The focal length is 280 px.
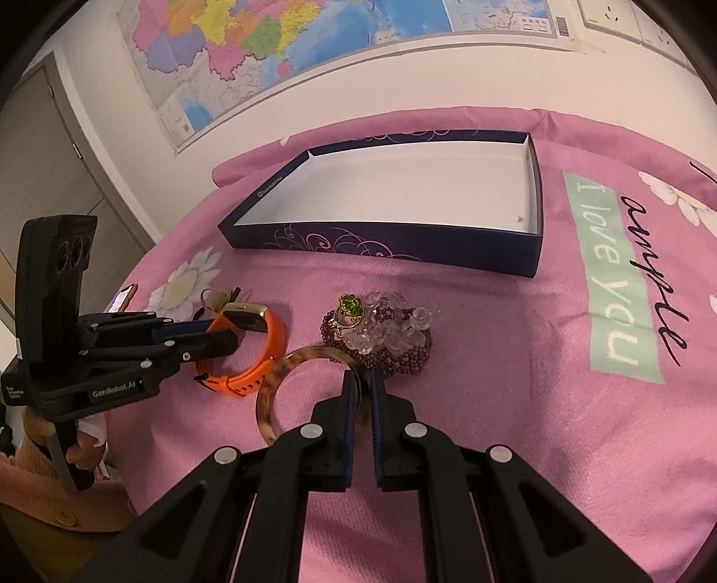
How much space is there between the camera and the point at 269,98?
37.5 centimetres

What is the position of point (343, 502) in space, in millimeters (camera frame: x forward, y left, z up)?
(99, 7, -83)

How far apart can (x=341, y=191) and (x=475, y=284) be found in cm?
19.0

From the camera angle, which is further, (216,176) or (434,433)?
(216,176)

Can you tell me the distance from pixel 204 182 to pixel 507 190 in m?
0.802

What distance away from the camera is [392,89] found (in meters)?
0.297

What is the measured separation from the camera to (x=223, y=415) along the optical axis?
14.7 centimetres

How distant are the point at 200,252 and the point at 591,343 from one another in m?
0.401

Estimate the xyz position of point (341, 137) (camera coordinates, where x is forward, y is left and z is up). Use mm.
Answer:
(376, 29, 276)

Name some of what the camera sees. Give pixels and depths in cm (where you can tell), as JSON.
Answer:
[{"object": "box", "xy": [403, 251], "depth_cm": 17.4}, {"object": "brown mottled bangle", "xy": [269, 390]}, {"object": "green-stone ring", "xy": [350, 306]}, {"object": "watch", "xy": [274, 341], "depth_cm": 15.5}]

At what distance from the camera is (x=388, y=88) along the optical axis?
29.9 cm

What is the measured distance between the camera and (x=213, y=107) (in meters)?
0.421

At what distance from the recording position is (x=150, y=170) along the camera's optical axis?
72.7cm

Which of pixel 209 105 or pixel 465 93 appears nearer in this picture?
pixel 465 93

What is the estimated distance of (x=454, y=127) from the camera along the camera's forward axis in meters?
0.289

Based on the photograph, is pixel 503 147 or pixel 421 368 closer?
pixel 421 368

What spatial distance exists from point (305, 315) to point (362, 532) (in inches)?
5.26

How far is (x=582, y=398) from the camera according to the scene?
0.290ft
